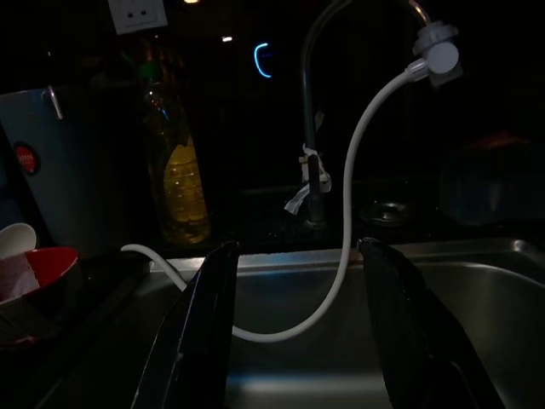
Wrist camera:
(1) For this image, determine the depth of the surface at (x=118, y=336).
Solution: 16.3 in
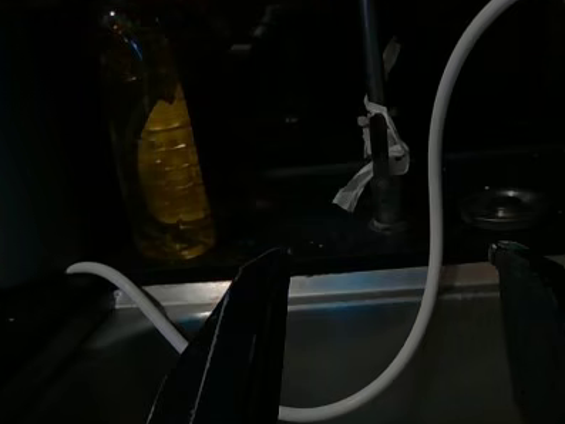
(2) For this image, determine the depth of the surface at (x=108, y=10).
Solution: 19.4 in
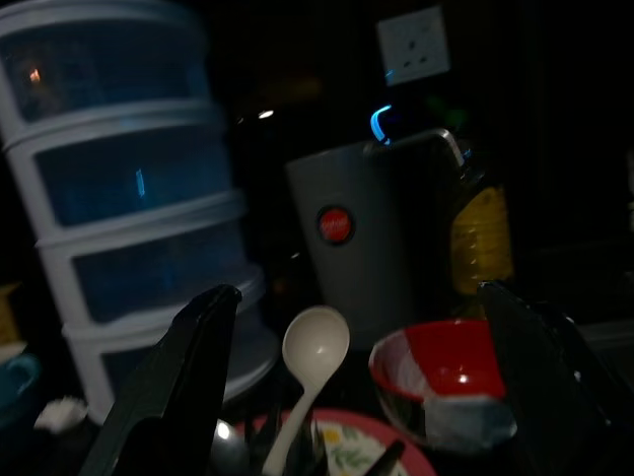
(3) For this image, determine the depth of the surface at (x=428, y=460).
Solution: 12.1 in
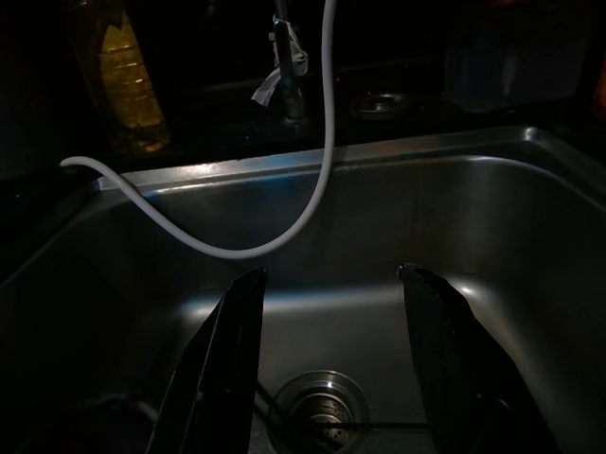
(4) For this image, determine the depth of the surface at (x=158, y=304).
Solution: 20.0 in
